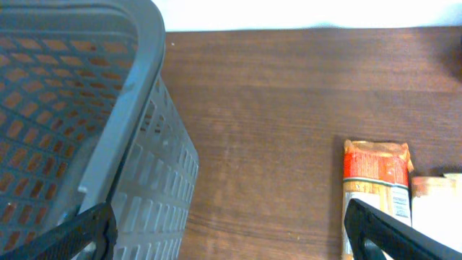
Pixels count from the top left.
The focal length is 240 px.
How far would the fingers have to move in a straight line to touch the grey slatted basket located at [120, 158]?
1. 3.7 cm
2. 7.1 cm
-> 2. 7.1 cm
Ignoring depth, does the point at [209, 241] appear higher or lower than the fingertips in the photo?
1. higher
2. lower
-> 2. lower
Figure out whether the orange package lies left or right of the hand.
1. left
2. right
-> 2. right
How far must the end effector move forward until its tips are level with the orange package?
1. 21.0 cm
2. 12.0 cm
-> 1. 21.0 cm
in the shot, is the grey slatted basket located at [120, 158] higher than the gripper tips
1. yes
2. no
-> 1. yes
